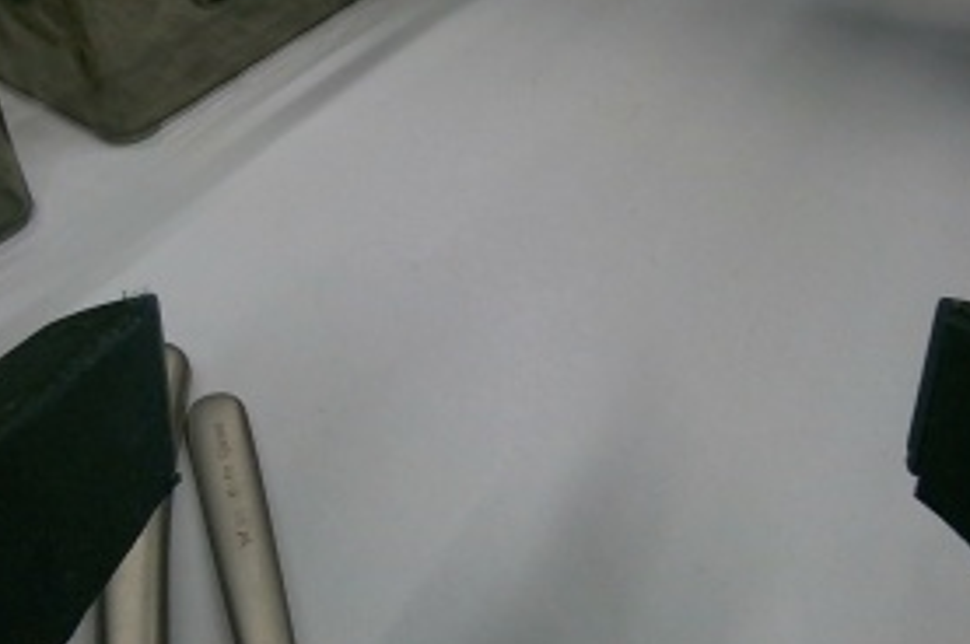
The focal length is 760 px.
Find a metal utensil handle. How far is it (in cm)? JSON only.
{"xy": [222, 453], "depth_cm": 16.5}
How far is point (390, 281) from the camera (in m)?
0.209
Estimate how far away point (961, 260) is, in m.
0.244
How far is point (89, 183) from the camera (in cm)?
22.0
